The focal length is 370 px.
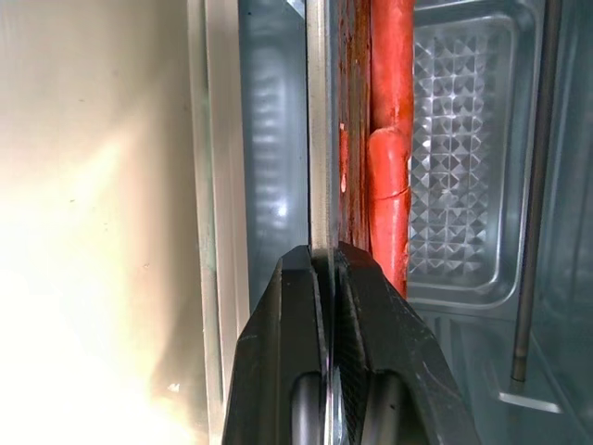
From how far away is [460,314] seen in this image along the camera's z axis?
0.289m

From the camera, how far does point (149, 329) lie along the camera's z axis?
0.163 metres

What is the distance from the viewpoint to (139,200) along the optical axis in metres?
0.157

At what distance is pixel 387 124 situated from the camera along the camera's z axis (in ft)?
0.411

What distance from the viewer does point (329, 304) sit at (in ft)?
0.264

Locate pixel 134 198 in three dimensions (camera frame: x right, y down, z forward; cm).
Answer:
(-6.7, -1.0, 15.6)

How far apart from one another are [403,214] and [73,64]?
13.2 centimetres

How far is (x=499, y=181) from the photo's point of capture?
27.7cm

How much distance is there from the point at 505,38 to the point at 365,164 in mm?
225

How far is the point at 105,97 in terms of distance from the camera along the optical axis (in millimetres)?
144

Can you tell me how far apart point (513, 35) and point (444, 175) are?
0.108 metres

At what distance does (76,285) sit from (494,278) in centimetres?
28.6

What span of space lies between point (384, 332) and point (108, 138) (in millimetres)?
132

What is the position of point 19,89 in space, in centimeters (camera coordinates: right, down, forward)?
(-8.8, -4.3, 11.6)

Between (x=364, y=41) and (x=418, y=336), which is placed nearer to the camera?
(x=418, y=336)

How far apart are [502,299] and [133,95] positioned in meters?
0.287

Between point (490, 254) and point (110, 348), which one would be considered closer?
point (110, 348)

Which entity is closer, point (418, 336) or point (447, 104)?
point (418, 336)

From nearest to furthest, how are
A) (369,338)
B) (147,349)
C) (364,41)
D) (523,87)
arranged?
(369,338), (364,41), (147,349), (523,87)

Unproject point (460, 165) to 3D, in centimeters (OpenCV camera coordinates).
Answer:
(13.1, -4.4, 28.1)

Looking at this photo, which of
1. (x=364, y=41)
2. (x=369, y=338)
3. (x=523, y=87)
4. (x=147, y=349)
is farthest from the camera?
(x=523, y=87)

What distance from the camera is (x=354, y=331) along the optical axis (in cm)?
6.5

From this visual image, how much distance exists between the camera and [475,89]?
0.272m
